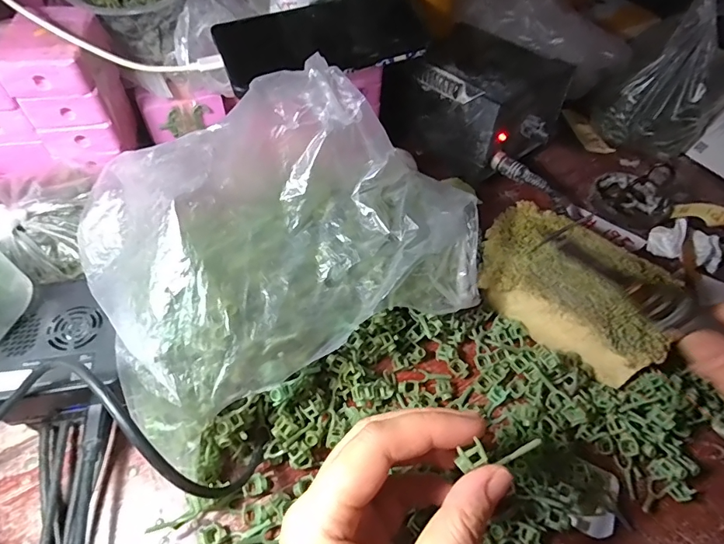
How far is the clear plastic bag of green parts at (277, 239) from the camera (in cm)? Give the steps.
Opposite edges: (126, 403), (473, 194)
Actual span ≈ 25.0 cm
Apparent span = √((473 − 126)² + (403 − 194)²) = 405 px
Focal length ≈ 430 px
Distance from the camera = focal length × actual span / apparent span = 430 × 25.0 / 405 = 26.5 cm
